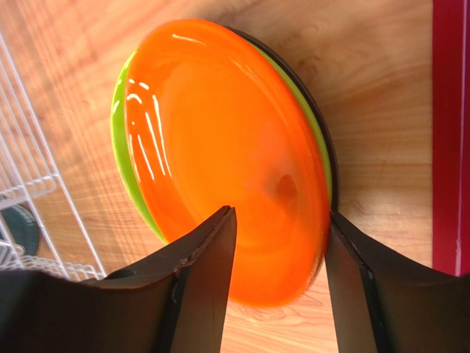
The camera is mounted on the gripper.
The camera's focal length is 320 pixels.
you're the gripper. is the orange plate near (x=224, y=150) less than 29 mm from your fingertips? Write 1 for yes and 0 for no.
0
